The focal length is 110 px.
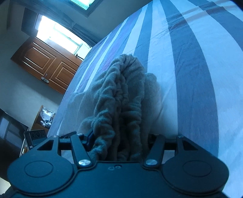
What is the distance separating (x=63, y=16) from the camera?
4.086 ft

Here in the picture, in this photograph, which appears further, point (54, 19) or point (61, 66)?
point (61, 66)

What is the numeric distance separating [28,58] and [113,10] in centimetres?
185.6

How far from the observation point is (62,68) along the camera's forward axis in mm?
2158

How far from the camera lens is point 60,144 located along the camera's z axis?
8.2cm

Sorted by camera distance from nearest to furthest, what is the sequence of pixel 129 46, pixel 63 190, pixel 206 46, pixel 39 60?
pixel 63 190 < pixel 206 46 < pixel 129 46 < pixel 39 60

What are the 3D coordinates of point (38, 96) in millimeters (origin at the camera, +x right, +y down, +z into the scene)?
(-1559, -166, 1814)

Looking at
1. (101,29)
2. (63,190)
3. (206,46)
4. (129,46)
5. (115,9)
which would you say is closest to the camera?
(63,190)

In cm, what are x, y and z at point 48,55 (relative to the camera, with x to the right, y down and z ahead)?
(-151.2, -106.4, 193.0)

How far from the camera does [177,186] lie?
0.037m

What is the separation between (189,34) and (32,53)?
104.33 inches

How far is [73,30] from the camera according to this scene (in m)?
1.459

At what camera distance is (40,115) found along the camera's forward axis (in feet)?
5.358

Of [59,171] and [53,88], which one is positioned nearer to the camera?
[59,171]

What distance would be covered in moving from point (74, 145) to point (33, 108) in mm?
2269

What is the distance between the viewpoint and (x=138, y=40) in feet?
0.771

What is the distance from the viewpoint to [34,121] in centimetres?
148.9

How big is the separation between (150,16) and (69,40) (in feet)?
13.429

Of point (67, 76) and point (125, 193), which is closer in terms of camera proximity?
point (125, 193)

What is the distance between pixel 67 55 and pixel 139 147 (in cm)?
271.1

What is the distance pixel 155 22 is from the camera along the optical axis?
8.56 inches

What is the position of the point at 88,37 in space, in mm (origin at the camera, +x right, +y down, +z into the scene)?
(-480, -1078, 1552)

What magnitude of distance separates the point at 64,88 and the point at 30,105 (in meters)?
0.810
